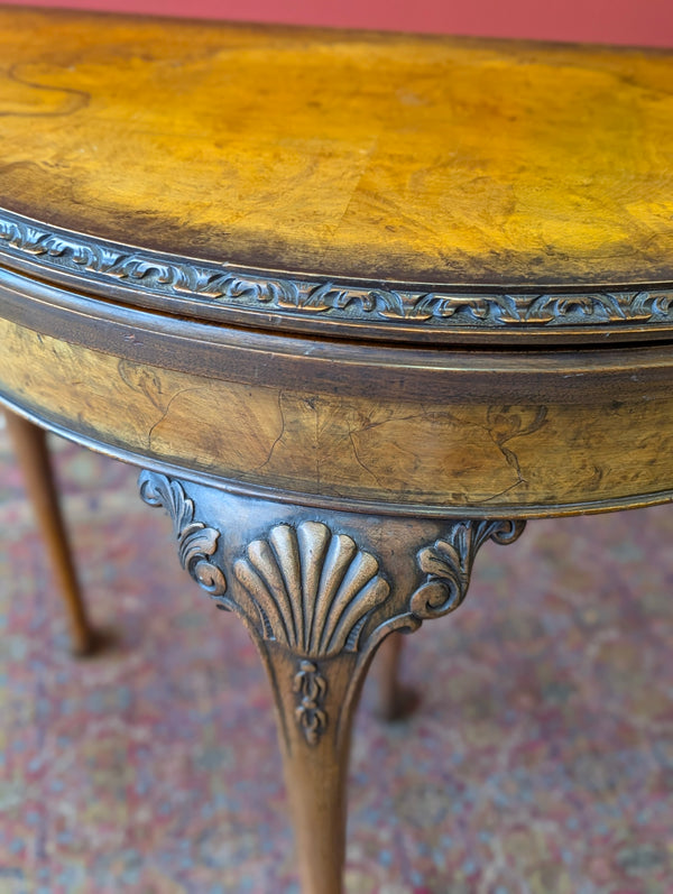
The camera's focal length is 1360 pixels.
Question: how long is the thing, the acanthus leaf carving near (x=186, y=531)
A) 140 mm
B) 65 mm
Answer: B) 65 mm

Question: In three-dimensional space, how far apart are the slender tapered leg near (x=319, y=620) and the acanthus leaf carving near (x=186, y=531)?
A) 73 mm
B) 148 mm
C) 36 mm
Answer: A) 73 mm

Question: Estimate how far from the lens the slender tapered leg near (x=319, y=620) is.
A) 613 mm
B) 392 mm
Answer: A) 613 mm

